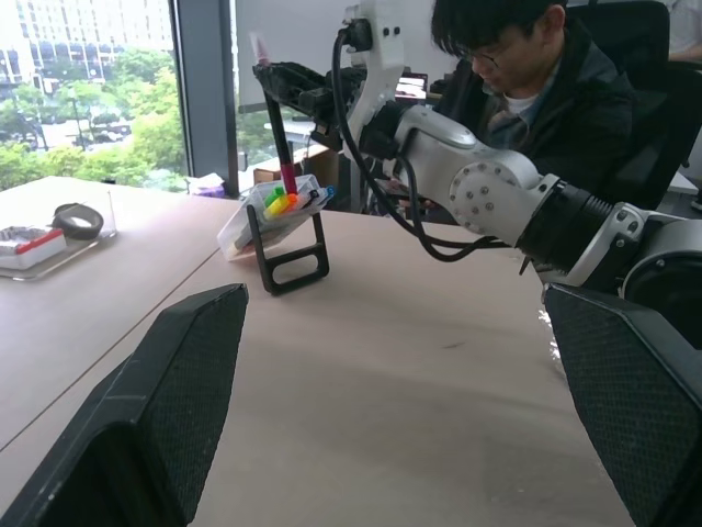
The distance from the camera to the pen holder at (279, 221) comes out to forty-four centimetres.
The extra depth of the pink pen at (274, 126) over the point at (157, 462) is thirty-two centimetres.
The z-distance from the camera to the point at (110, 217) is fifty-five centimetres.
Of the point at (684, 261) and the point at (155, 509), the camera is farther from the point at (684, 261).
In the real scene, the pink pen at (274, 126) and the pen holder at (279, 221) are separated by ten centimetres, point to point.
